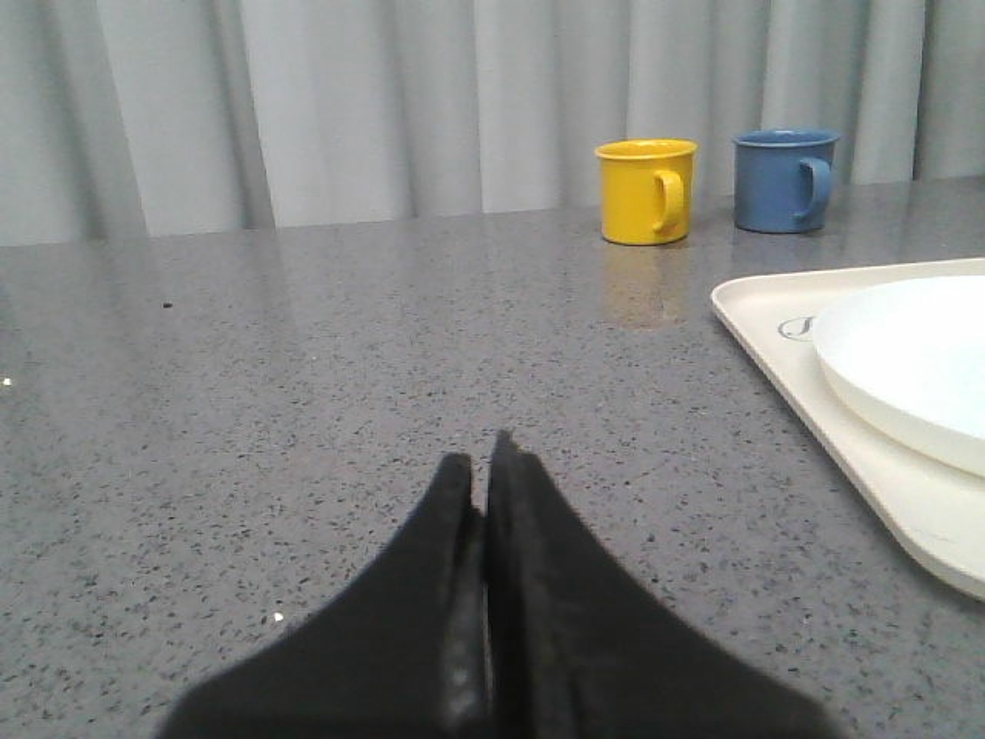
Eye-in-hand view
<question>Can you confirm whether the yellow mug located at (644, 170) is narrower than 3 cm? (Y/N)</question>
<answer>N</answer>
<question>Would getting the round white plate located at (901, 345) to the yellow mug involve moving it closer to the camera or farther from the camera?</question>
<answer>farther</answer>
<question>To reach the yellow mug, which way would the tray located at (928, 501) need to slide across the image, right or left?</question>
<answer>left</answer>
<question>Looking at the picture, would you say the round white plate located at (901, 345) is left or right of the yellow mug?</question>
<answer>right</answer>
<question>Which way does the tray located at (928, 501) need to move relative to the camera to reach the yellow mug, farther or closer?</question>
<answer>farther</answer>
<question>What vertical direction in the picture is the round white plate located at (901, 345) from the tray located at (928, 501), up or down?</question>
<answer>up</answer>
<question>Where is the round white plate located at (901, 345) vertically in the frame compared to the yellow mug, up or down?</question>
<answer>down</answer>
